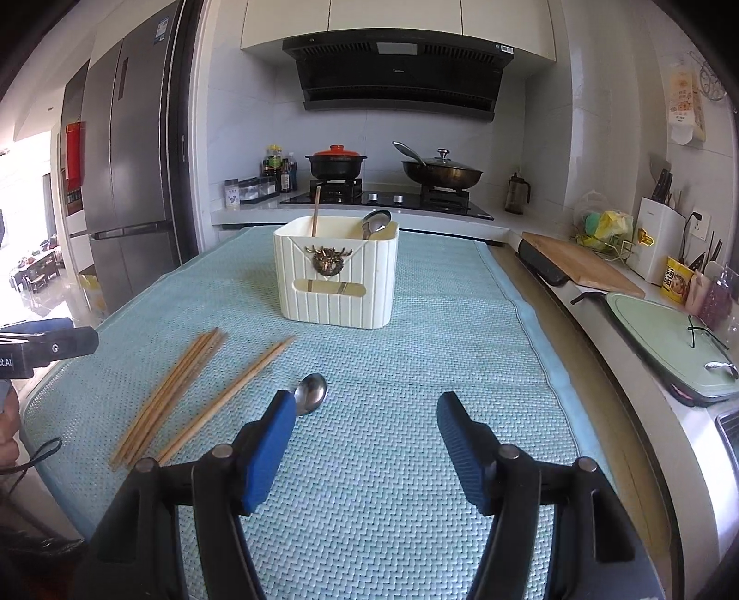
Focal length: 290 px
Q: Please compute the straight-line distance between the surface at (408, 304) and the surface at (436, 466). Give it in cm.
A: 28.2
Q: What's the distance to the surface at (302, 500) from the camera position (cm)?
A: 18.4
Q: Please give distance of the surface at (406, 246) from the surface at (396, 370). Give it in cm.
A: 46.0
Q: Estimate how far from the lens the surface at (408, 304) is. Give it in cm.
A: 45.4
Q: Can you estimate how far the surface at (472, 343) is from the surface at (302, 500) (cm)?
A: 29.1
